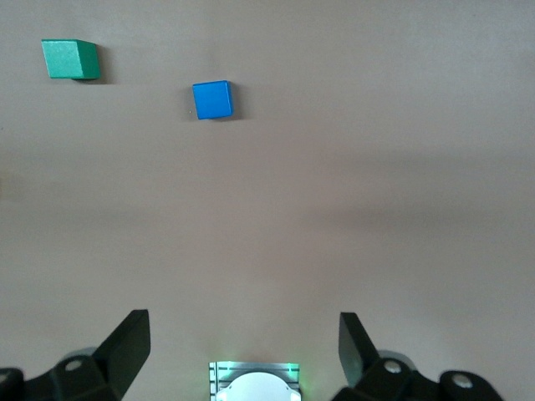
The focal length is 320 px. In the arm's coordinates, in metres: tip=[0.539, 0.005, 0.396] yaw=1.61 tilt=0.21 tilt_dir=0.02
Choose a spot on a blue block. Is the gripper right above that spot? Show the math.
Blue block: pixel (212, 96)
Going straight down, the gripper lands at: (261, 162)
Gap right in the image ≈ -0.065 m
Gap up in the image ≈ 0.106 m
Image right, in the arm's axes = (cos(yaw), sin(yaw)) = (cos(1.61), sin(1.61)) = (-0.039, 0.999)
Image up, in the arm's axes = (-sin(yaw), cos(yaw)) = (-0.999, -0.039)
Move = gap right · image right + gap up · image up = -0.065 · (-0.039, 0.999) + 0.106 · (-0.999, -0.039) = (-0.103, -0.069) m
Goal = tip + move = (0.539, 0.005) + (-0.103, -0.069) = (0.436, -0.064) m
Length of the move = √((-0.103)² + (-0.069)²) = 0.124 m
Lined up (within 0.02 m)? 0.124 ≥ 0.02, so no
